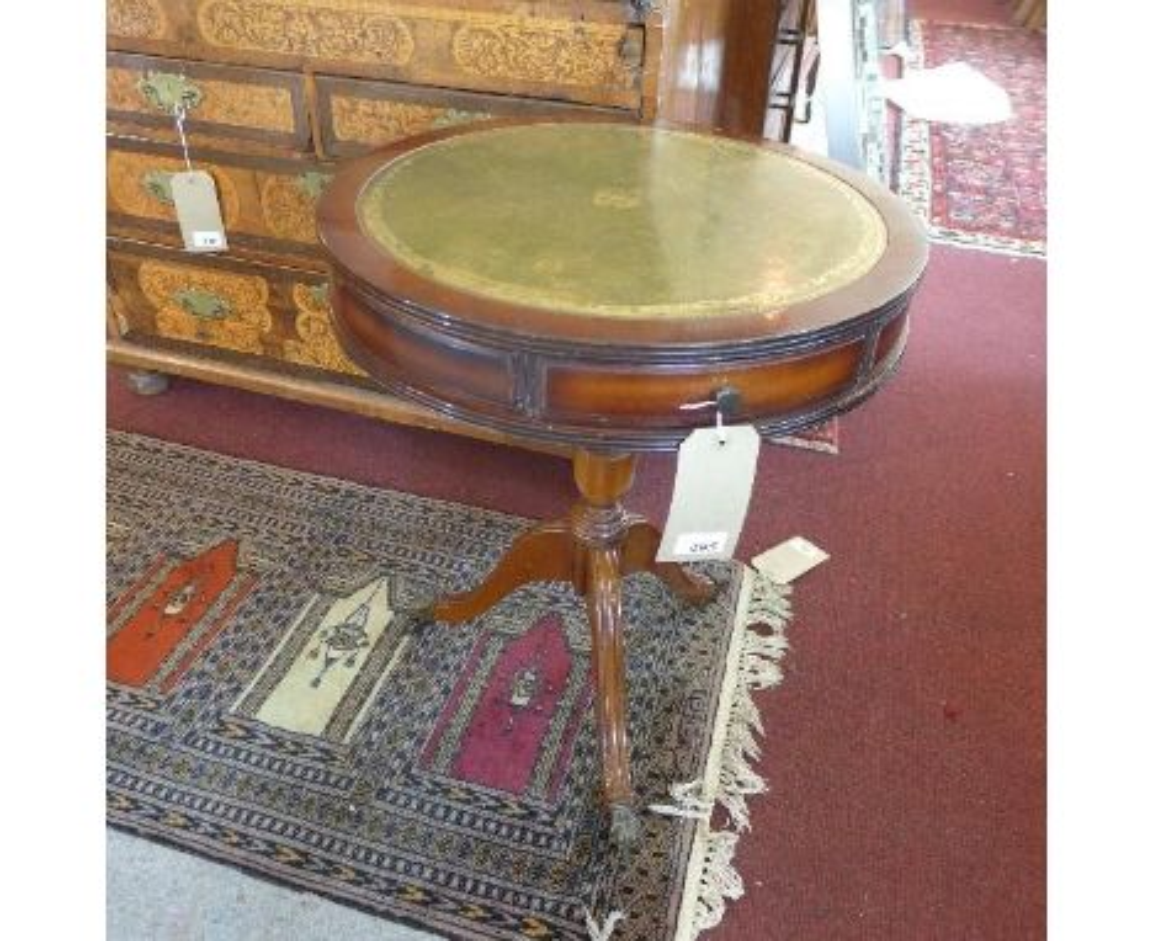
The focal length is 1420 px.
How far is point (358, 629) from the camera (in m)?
1.720
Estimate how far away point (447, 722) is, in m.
1.597
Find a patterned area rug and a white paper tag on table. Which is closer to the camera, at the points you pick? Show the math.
Patterned area rug: at (981, 156), depth ~ 331.6 cm
White paper tag on table: at (710, 493), depth ~ 120.8 cm
Comparison: 120.8 < 331.6
Answer: white paper tag on table
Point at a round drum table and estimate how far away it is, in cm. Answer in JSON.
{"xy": [614, 319], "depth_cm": 115.5}
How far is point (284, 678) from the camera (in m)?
1.649
